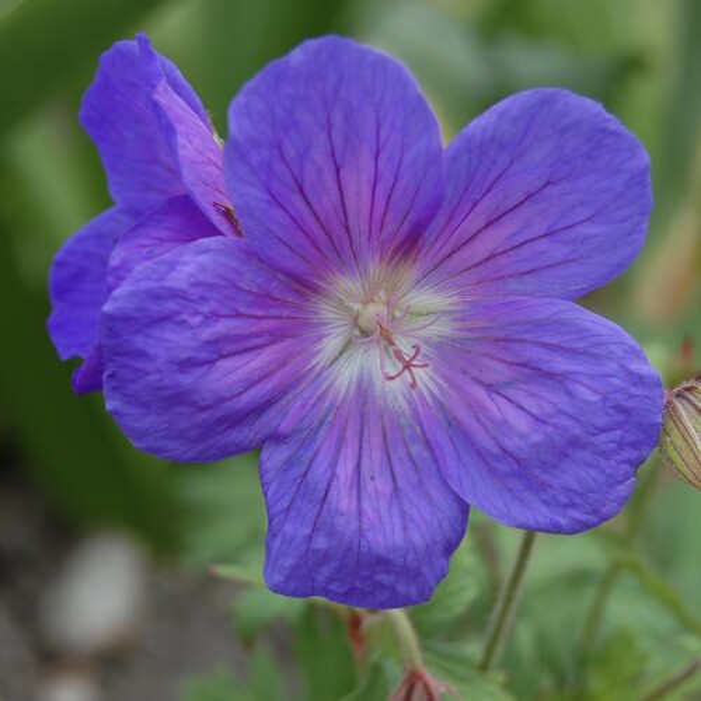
Prompt: Find the distance between the pink stigma at pixel (407,365) and the camera. Use inches. Tell me briefly.
Response: Approximately 5.9 inches.

Prompt: Camera distance of the flower stem at pixel (506,604), in inches? Tell me briefly.
Response: Maybe 6.3 inches.

Prompt: how far away is the white blurred stone at pixel (96,597) from the camera in this shot
Use inches. Answer in a sentence.
Response: The camera is 11.7 inches from the white blurred stone at pixel (96,597).

Prompt: What's the z-distance of the spot at (167,369) from the camera, in inches? Answer in a sentence.
Response: The spot at (167,369) sits about 5.4 inches away.

Prompt: Estimate depth: the spot at (405,461). Use inches. Tell me briefly.
Response: Maybe 5.8 inches.

